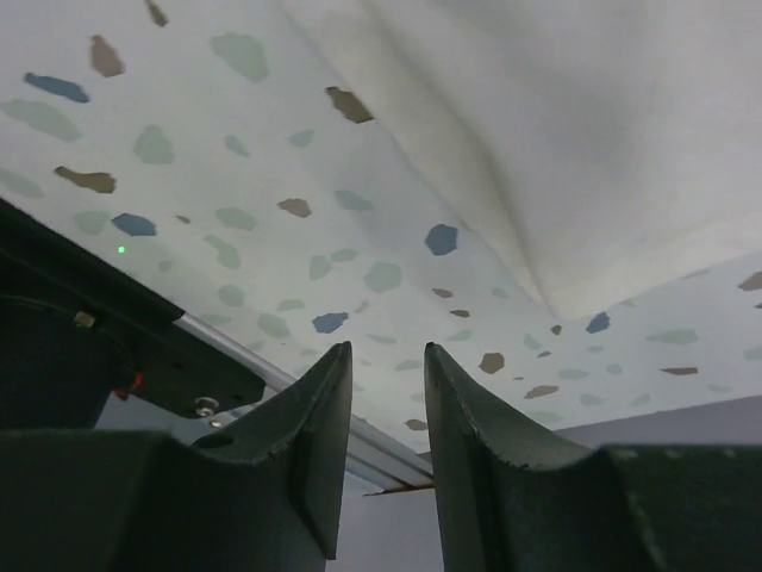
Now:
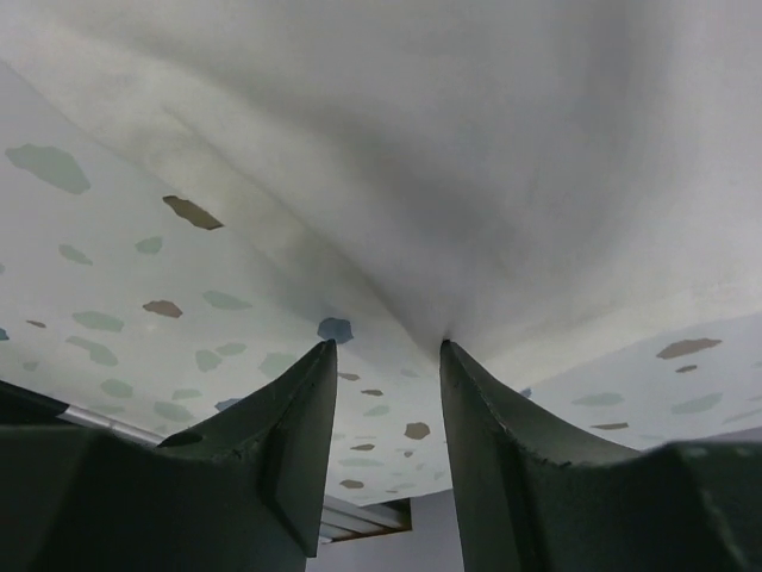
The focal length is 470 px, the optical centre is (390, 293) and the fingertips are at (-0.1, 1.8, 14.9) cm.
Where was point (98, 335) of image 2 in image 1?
[231, 234]
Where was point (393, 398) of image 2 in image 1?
[478, 321]
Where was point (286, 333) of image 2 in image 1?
[397, 239]
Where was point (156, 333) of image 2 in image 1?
[282, 234]
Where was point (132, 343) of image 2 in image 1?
[258, 245]
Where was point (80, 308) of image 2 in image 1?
[225, 203]
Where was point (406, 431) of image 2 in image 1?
[482, 363]
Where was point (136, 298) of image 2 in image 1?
[274, 195]
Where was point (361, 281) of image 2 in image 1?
[490, 186]
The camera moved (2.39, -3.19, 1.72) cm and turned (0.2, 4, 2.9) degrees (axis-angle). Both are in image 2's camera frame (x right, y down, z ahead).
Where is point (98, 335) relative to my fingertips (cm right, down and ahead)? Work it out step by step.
In image 1: (231, 234)
Lens distortion: small
Without the rotation = (231, 234) rotated by (-0.2, -4, -2.9) degrees = (191, 243)
Shift in x = 191 - 98 = 93 px
Pixels from centre = 191 - 390 = -199 px
Depth = (focal length * move right - pixels from centre * move ahead) / shift = (470 * 2.39 - (-199) * 1.72) / 93 = (1123.3 - (-342.28)) / 93 = 1465.58 / 93 = 15.8 cm
Right of the camera = (x - centre x) * depth / focal length = (98 - 390) * 15.8 / 470 = -9.8 cm
Down from the camera = (y - centre y) * depth / focal length = (335 - 293) * 15.8 / 470 = 1.4 cm
From the fingertips = (right, down, depth) - fingertips = (-9.8, 1.4, 15.8) - (-0.1, 1.8, 14.9) = (-9.7, -0.4, 0.9) cm
Between the fingers? no
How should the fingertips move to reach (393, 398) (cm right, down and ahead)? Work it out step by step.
In image 1: (478, 321)
Lens distortion: small
Without the rotation = (478, 321) rotated by (-0.2, -4, -2.9) degrees = (446, 319)
Shift in y = 319 - 398 = -79 px
Pixels from centre = 319 - 293 = 26 px
Depth = (focal length * move down - pixels from centre * move ahead) / shift = (470 * (-3.19) - 26 * 1.72) / (-79) = (-1499.3 - 44.72) / (-79) = -1544.02 / (-79) = 19.5 cm
Right of the camera = (x - centre x) * depth / focal length = (393 - 390) * 19.5 / 470 = 0.1 cm
Down from the camera = (y - centre y) * depth / focal length = (398 - 293) * 19.5 / 470 = 4.4 cm
From the fingertips = (right, down, depth) - fingertips = (0.1, 4.4, 19.5) - (-0.1, 1.8, 14.9) = (0.2, 2.6, 4.6) cm
Between the fingers? no
